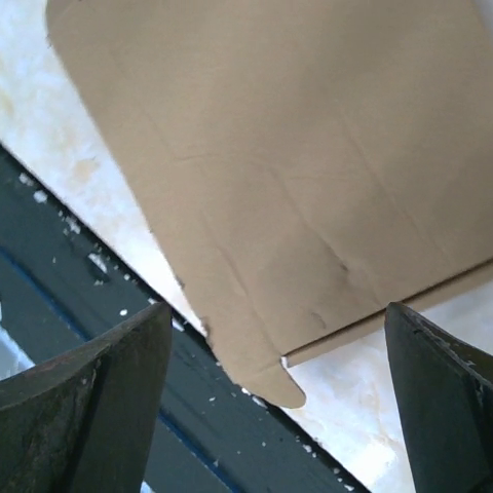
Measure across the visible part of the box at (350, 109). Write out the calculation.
True span ~ 16.0 cm
Edges: (147, 218), (489, 36)
Span in the image = sqrt((489 - 147)**2 + (218 - 36)**2) = 387 px
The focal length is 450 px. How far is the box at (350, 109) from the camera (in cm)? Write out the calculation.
Depth = focal length * true span / span in the image = 450 * 16.0 / 387 = 18.6 cm
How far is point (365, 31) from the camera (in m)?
0.161
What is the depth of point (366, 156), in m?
0.168
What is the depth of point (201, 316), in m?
0.210
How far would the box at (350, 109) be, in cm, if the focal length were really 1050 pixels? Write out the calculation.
Depth = focal length * true span / span in the image = 1050 * 16.0 / 387 = 43.4 cm
